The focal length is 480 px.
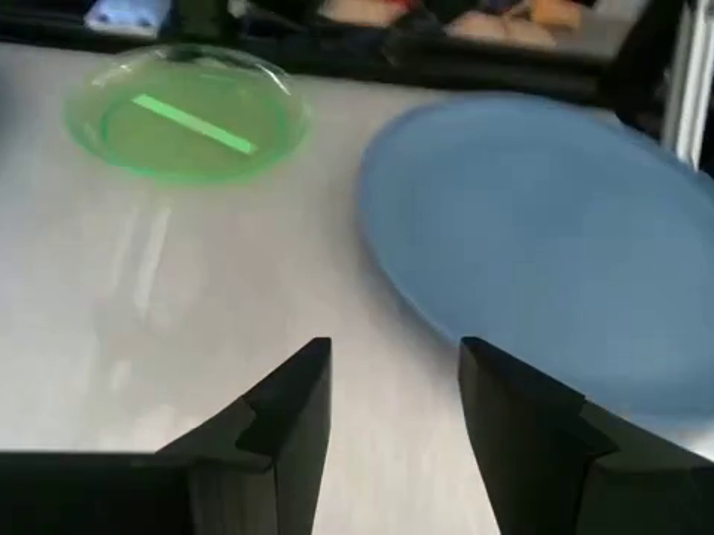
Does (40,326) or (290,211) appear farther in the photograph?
(290,211)

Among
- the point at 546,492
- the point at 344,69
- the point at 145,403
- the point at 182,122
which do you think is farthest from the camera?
the point at 344,69

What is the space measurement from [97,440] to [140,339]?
4.8cm

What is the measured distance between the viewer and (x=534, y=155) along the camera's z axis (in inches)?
13.71

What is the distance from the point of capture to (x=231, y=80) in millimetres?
359

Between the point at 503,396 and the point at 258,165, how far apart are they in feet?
0.840

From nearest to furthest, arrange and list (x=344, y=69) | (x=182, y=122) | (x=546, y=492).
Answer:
(x=546, y=492) < (x=182, y=122) < (x=344, y=69)

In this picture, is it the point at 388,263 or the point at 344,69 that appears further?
the point at 344,69

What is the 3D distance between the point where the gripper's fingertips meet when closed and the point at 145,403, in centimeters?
14.1

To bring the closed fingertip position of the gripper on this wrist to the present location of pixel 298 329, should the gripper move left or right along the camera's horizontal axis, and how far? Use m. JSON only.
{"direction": "left", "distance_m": 0.038}

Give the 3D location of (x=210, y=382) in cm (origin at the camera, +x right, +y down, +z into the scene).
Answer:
(-6.6, 5.2, 21.3)

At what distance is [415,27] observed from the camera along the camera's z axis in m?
0.368

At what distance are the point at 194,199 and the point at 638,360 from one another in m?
0.258

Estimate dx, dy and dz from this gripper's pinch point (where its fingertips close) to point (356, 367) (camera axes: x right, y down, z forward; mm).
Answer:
(-9, 28, 120)

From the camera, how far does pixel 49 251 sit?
0.244 m

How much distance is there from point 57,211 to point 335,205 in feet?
0.513

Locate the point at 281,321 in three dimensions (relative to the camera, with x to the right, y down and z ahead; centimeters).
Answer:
(-3.7, 2.7, 23.9)

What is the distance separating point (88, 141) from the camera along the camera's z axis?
29.8 cm

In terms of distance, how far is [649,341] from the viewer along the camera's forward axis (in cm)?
25.5

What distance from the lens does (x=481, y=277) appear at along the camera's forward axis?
0.268 m

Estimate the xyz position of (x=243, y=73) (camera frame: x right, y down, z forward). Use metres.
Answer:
(-0.086, -0.147, 0.364)

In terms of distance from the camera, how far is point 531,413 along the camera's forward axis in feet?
0.236

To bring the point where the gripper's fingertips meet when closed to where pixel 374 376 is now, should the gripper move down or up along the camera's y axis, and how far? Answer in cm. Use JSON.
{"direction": "down", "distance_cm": 3.2}

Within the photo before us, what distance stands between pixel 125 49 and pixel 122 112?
0.077 metres

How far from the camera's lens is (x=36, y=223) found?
0.254 meters

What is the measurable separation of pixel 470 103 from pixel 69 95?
0.282m

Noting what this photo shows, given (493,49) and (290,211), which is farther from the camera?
(493,49)
